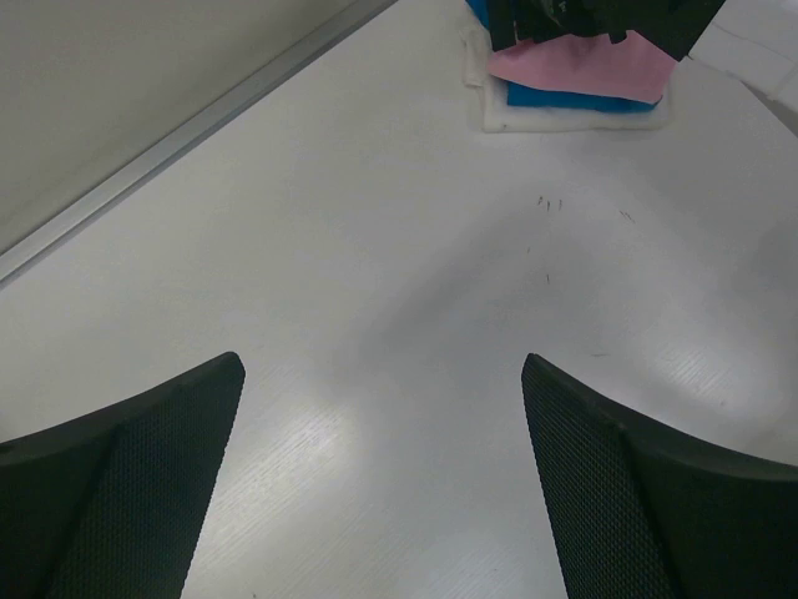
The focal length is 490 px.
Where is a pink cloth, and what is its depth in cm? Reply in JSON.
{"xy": [630, 69], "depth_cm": 47.6}
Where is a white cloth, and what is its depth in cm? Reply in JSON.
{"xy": [500, 117], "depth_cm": 53.6}
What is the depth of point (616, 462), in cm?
8.2
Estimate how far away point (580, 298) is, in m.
0.525
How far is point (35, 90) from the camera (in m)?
0.384
